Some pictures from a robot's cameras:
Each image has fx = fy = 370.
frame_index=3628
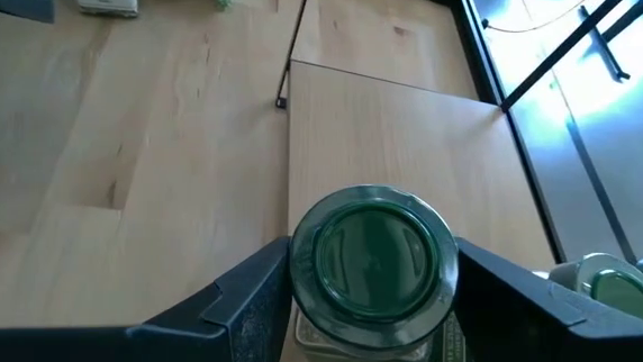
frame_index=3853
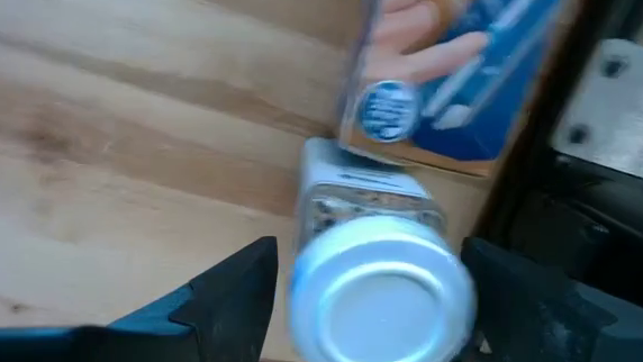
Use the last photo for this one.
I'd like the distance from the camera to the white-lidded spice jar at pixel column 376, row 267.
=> 8.5 centimetres
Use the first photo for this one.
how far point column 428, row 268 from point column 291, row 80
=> 20.8 centimetres
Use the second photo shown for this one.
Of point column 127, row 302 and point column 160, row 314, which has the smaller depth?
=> Point column 160, row 314
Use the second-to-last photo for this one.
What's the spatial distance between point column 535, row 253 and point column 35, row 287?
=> 30.9 centimetres
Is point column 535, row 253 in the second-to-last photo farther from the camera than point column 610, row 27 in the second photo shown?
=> Yes
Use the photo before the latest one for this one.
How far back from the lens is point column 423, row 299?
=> 8.3 centimetres
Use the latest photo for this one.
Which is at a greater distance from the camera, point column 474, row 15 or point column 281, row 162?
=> Point column 281, row 162
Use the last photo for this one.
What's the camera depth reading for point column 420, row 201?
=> 11.7 centimetres
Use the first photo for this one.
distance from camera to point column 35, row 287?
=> 19.8 centimetres
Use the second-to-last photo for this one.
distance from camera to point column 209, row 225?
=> 24.2 centimetres
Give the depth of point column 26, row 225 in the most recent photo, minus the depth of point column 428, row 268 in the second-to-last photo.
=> 10.1 centimetres
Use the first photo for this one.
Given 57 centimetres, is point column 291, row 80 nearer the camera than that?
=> Yes
